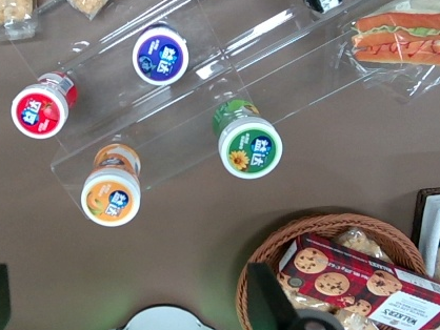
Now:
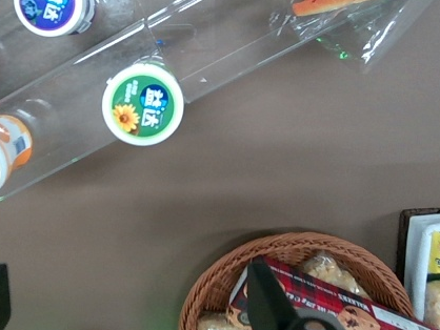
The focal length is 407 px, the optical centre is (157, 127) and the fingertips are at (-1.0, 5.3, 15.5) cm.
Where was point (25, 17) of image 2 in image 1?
[141, 70]
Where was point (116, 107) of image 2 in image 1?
[232, 153]
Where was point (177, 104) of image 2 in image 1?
[278, 149]
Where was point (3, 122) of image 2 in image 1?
[121, 152]
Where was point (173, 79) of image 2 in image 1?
[276, 131]
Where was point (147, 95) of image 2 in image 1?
[256, 144]
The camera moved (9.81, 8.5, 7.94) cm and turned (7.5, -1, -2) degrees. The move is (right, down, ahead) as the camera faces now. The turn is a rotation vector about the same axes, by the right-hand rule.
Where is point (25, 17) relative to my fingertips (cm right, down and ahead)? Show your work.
In image 1: (141, 70)
Lens distortion: small
Without the rotation = (141, 70) rotated by (-7.5, 1, 2) degrees = (149, 123)
Shift in x = 149 - 25 = 124 px
Pixels from centre = 149 - 157 = -8 px
Depth = (focal length * move right - pixels from centre * move ahead) / shift = (407 * 9.81 - (-8) * 7.94) / 124 = (3992.67 - (-63.52)) / 124 = 4056.19 / 124 = 32.7 cm
Right of the camera ≈ -10.6 cm
Down from the camera ≈ -9.0 cm
From the fingertips = (right, down, depth) - fingertips = (-10.6, -9.0, 32.7) - (-1.0, 5.3, 15.5) = (-9.6, -14.3, 17.2) cm
If I closed now, would that point be between the fingertips? no
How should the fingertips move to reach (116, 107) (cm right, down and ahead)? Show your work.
In image 1: (232, 153)
Lens distortion: small
Without the rotation = (232, 153) rotated by (-7.5, 1, 2) degrees = (239, 210)
Shift in x = 239 - 116 = 123 px
Pixels from centre = 239 - 157 = 82 px
Depth = (focal length * move right - pixels from centre * move ahead) / shift = (407 * 9.81 - 82 * 7.94) / 123 = (3992.67 - 651.08) / 123 = 3341.59 / 123 = 27.2 cm
Right of the camera = (x - centre x) * depth / focal length = (116 - 157) * 27.2 / 407 = -2.7 cm
Down from the camera = (y - centre y) * depth / focal length = (107 - 127) * 27.2 / 407 = -1.3 cm
From the fingertips = (right, down, depth) - fingertips = (-2.7, -1.3, 27.2) - (-1.0, 5.3, 15.5) = (-1.7, -6.6, 11.7) cm
If I closed now, would that point be between the fingertips? no
